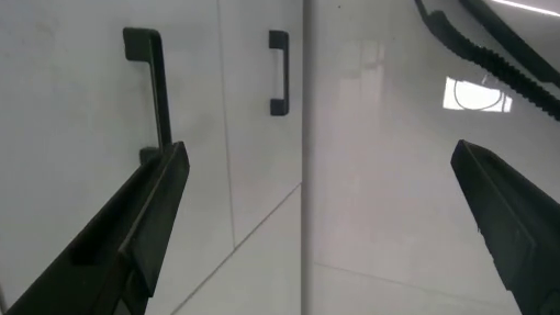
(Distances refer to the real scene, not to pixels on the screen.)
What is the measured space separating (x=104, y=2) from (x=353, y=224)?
545 millimetres

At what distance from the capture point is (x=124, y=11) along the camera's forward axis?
9.04 inches

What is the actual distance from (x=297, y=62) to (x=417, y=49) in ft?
0.675

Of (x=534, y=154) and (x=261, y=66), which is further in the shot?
(x=534, y=154)

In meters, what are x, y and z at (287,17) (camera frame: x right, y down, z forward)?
(0.008, -0.171, 0.437)

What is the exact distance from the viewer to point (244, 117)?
1.208 feet

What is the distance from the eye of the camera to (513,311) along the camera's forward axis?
57.3 cm

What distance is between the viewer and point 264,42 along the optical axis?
392mm

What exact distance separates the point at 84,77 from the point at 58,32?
0.085 ft

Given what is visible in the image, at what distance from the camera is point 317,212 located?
0.681 meters

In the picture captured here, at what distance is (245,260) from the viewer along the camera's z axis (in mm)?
396

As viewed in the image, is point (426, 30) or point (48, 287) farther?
point (426, 30)

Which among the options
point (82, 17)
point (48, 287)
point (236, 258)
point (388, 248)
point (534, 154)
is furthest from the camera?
point (388, 248)

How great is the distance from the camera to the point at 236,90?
0.352 m

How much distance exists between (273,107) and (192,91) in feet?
0.467

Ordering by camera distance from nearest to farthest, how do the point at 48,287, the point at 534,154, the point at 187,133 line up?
1. the point at 48,287
2. the point at 187,133
3. the point at 534,154

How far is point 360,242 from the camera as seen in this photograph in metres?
0.658

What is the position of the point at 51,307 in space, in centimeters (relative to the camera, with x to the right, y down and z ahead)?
(-4.2, 2.8, 6.4)

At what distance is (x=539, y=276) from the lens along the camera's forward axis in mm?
78

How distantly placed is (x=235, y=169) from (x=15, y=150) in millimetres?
202

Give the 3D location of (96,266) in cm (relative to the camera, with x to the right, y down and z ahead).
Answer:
(-3.9, 2.3, 7.4)

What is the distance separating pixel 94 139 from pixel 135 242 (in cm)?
15.9

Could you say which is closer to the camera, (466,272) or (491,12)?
(491,12)
